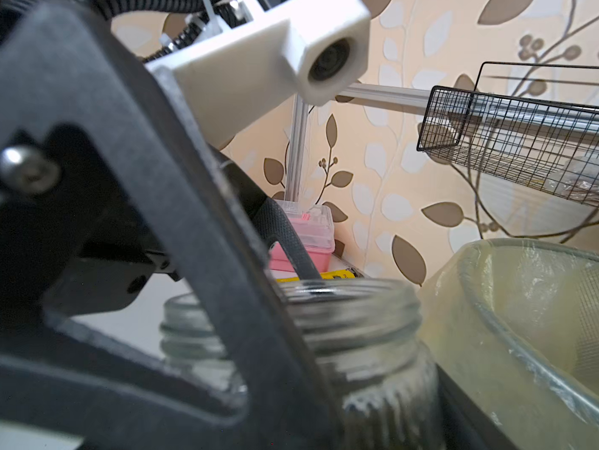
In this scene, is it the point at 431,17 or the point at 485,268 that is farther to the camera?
the point at 431,17

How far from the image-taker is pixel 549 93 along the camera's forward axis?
1.490 feet

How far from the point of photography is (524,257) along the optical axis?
12.92 inches

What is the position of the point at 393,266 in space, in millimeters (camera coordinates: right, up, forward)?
(236, -97, 724)

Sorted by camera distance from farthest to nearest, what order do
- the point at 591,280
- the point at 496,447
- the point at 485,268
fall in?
the point at 591,280 → the point at 485,268 → the point at 496,447

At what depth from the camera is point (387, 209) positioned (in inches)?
28.02

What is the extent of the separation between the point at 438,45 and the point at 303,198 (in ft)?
1.74

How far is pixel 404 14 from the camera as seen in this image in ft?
2.00

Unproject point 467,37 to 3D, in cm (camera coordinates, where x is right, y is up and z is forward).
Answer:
(30.9, 32.3, 52.7)

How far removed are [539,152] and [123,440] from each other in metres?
0.60

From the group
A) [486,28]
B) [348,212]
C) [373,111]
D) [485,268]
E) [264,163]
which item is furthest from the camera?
[264,163]

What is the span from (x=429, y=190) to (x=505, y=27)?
0.29m

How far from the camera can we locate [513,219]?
1.699 feet

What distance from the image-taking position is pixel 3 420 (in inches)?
1.87

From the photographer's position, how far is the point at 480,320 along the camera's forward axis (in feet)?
0.63

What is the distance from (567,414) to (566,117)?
1.429 feet

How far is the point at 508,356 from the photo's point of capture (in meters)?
0.17

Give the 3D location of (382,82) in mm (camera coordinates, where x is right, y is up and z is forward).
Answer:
(194, 311, 666)

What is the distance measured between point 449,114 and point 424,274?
32.3 cm

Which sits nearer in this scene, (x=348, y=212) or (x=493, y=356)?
(x=493, y=356)

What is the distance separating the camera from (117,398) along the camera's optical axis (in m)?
0.05

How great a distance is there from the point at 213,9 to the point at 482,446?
0.16m

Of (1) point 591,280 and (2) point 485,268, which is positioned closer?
(2) point 485,268
